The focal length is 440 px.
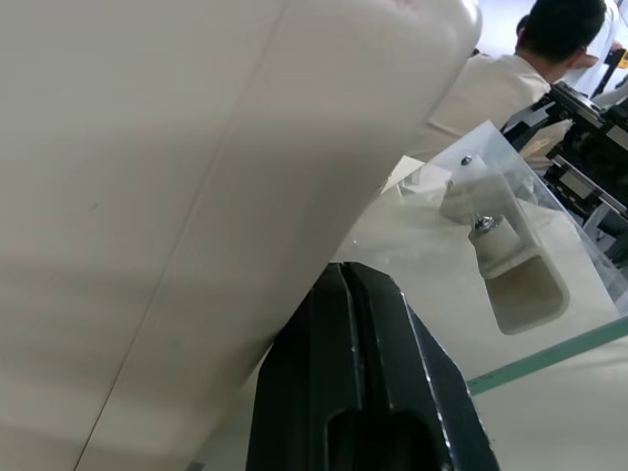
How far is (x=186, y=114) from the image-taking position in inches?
2.27

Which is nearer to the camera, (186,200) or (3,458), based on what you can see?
(186,200)

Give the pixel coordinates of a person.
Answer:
(533, 59)

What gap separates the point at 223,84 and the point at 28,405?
75 mm

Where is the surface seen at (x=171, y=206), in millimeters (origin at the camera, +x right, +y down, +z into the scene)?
(-20, -4, 62)

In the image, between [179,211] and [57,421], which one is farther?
[57,421]

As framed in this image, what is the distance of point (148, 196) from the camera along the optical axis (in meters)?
0.061

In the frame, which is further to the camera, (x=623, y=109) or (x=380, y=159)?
(x=623, y=109)

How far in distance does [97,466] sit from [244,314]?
2.19 inches

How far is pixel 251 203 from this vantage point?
6.2 centimetres

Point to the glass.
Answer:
[488, 315]

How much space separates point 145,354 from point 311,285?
32 mm

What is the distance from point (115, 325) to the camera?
0.072 meters

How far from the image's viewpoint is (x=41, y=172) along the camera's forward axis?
61mm

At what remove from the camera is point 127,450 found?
0.291 feet

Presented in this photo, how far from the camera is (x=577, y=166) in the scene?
22.5 cm

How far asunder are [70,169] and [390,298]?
0.172 feet

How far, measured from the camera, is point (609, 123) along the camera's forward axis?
0.218 meters

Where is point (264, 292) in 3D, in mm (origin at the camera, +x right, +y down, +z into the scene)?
(-8, 9, 67)
